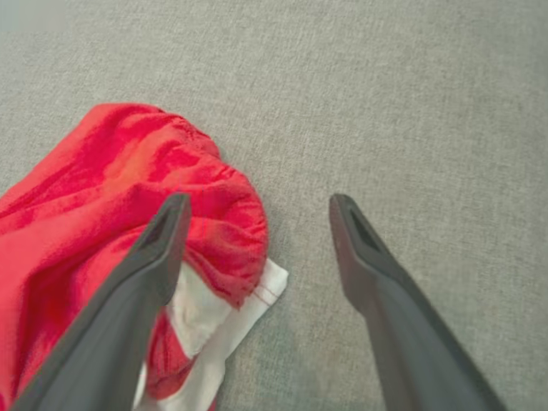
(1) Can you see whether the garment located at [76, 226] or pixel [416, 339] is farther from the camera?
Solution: The garment located at [76, 226]
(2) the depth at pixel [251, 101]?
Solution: 0.208 metres
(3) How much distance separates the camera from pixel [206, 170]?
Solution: 0.155 metres
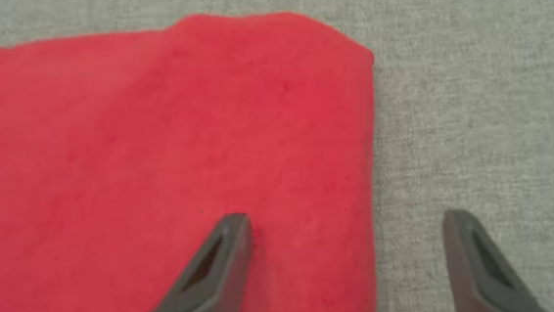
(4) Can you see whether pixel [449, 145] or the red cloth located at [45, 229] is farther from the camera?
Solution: Pixel [449, 145]
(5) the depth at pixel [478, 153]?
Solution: 0.134 metres
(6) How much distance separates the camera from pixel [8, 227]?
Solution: 0.115 metres
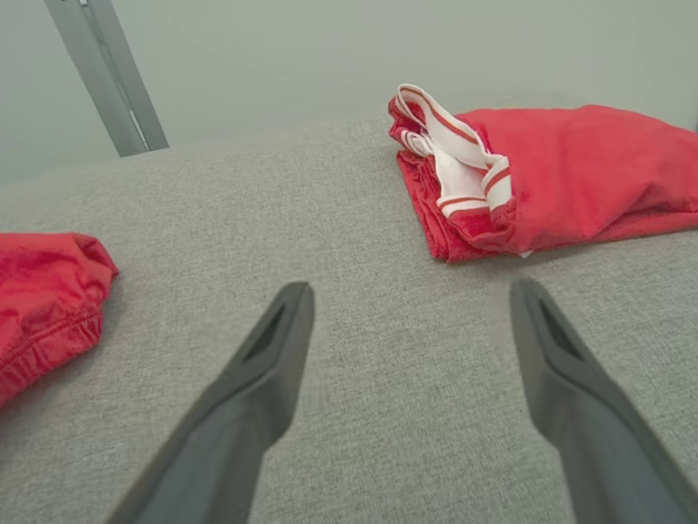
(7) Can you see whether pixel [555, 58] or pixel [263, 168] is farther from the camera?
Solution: Pixel [555, 58]
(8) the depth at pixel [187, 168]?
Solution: 0.403 metres
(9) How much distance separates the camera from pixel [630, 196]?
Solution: 0.250 metres
